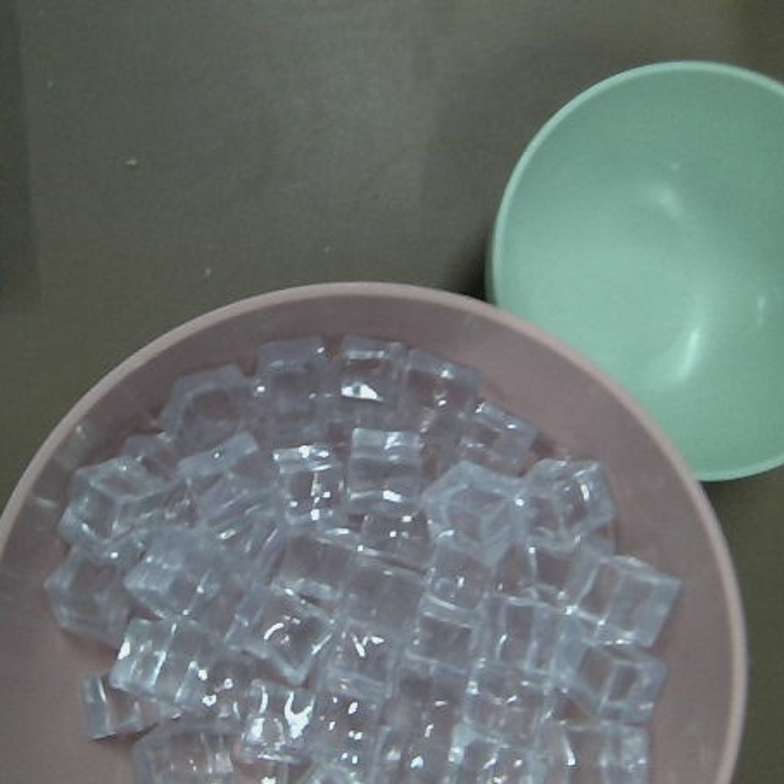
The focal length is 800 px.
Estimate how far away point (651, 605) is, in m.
0.23
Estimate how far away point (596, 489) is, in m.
0.24
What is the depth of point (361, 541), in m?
0.25
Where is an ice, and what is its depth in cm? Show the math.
Location: (601, 758)
Opposite edges: (551, 770), (648, 770)
Size in the image = 648 - 551 = 97 px
True size ~ 2.6 cm
Depth = focal length * true size / size in the image = 800 * 2.6 / 97 = 21.4 cm
